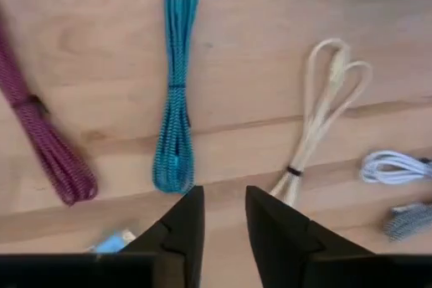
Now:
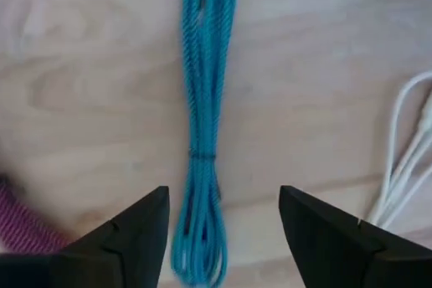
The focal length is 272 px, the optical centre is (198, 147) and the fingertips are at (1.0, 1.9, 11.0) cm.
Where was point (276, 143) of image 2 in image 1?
[229, 86]
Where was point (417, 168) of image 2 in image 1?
[327, 114]
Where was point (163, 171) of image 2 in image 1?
[148, 102]
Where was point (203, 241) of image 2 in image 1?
[176, 156]
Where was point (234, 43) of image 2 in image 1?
[200, 11]
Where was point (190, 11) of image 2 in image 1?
out of view
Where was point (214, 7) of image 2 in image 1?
out of view
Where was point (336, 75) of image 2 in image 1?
[270, 38]
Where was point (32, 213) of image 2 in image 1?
[54, 128]
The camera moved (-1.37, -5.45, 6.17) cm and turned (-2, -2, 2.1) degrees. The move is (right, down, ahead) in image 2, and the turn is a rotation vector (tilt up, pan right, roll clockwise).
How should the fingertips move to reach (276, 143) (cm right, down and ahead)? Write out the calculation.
Match in image 1: (229, 86)
Lens distortion: small
With the camera's turn undone = (229, 86) rotated by (2, 2, -2.1) degrees = (237, 74)
Shift in y = 74 - 143 = -69 px
Pixels from centre = 74 - 147 = -73 px
Depth = (focal length * move down - pixels from centre * move ahead) / shift = (272 * (-5.45) - (-73) * 6.17) / (-69) = (-1482.4 - (-450.41)) / (-69) = -1031.99 / (-69) = 15.0 cm
Right of the camera = (x - centre x) * depth / focal length = (276 - 198) * 15.0 / 272 = 4.3 cm
Down from the camera = (y - centre y) * depth / focal length = (143 - 147) * 15.0 / 272 = -0.2 cm
Offset = (right, down, depth) - fingertips = (4.3, -0.2, 15.0) - (1.0, 1.9, 11.0) = (3.3, -2.1, 4.0) cm
If I closed now, would that point be between the fingertips? no
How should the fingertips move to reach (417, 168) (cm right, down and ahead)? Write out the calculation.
Match in image 1: (327, 114)
Lens distortion: small
With the camera's turn undone = (327, 114) rotated by (2, 2, -2.1) degrees = (338, 99)
Shift in x = 338 - 417 = -79 px
Pixels from centre = 338 - 198 = 140 px
Depth = (focal length * move right - pixels from centre * move ahead) / shift = (272 * (-1.37) - 140 * 6.17) / (-79) = (-372.64 - 863.8) / (-79) = -1236.44 / (-79) = 15.7 cm
Right of the camera: about 12.8 cm
Down from the camera: about 1.2 cm
Offset = (right, down, depth) - fingertips = (12.8, 1.2, 15.7) - (1.0, 1.9, 11.0) = (11.8, -0.7, 4.7) cm
If I closed now, would that point be between the fingertips? no
